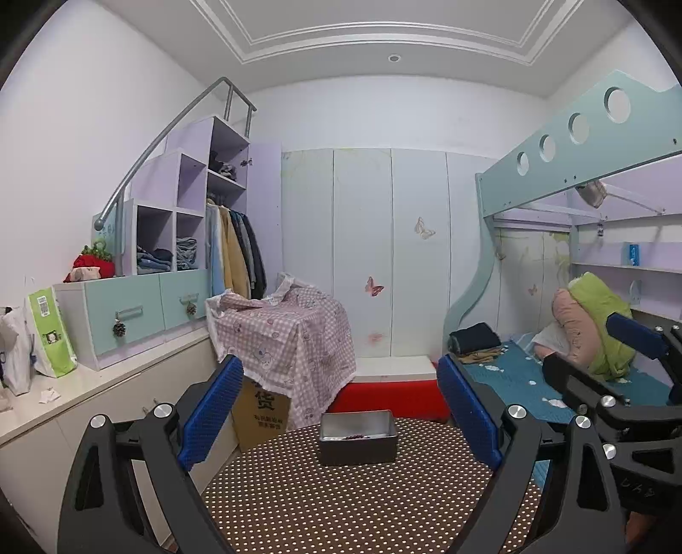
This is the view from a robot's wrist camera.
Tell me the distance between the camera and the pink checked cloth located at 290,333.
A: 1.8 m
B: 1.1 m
B: 1.1 m

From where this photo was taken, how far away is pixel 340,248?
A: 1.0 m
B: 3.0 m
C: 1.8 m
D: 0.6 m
C: 1.8 m

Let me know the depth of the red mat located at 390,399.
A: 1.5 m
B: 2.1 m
A: 1.5 m

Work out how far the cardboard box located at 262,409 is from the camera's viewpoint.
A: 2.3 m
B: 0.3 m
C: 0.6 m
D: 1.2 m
D: 1.2 m

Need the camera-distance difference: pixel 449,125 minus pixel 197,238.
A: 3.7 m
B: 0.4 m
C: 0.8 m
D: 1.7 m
B: 0.4 m

